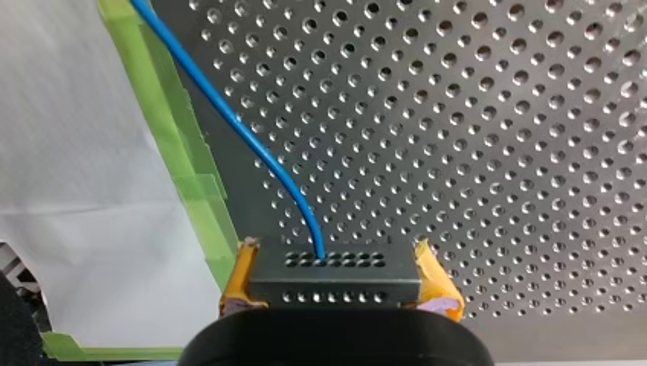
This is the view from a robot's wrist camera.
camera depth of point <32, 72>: 14 inches
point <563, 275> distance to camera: 14 inches
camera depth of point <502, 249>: 14 inches
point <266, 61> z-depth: 12 inches
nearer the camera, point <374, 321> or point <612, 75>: point <374, 321>
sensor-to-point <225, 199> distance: 15 inches
